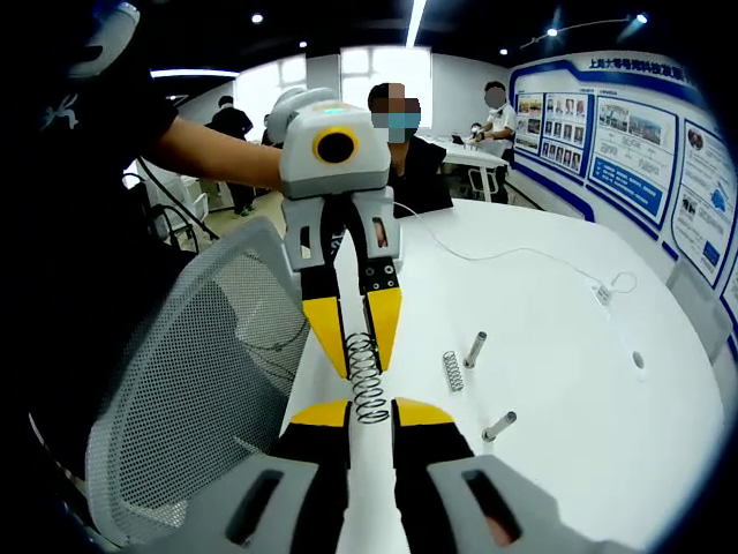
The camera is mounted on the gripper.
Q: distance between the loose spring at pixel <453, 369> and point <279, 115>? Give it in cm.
Around 30.7 centimeters.
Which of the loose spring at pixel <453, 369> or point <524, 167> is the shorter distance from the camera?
The loose spring at pixel <453, 369> is closer.
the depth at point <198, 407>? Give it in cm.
That's 18.4 centimeters.
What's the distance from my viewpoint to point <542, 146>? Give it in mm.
Maybe 2539 millimeters.
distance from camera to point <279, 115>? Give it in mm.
It's about 127 millimeters away.
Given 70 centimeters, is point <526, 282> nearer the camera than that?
Yes.
